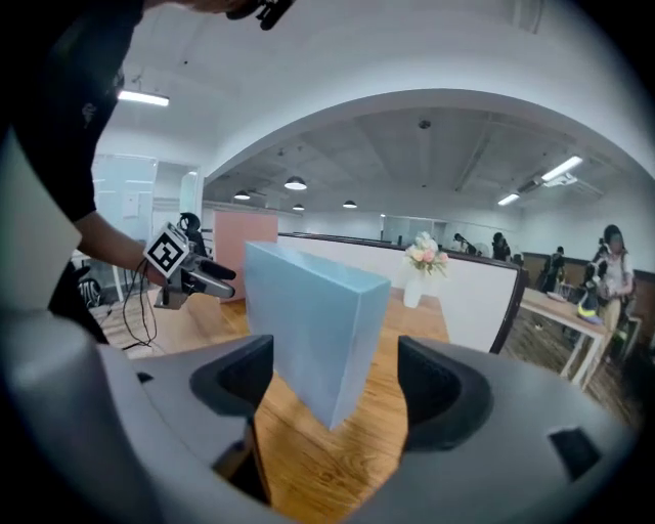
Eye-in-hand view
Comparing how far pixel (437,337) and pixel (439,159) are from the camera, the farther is pixel (439,159).
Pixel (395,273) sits 0.88 m from the camera.
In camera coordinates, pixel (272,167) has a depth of 4.59 m.
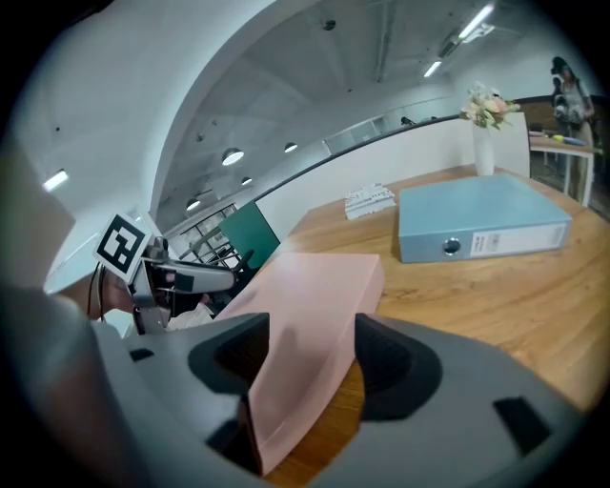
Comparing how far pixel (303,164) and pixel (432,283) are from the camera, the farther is pixel (303,164).
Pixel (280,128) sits 4.83 m from the camera.
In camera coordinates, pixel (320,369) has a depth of 0.10 m.
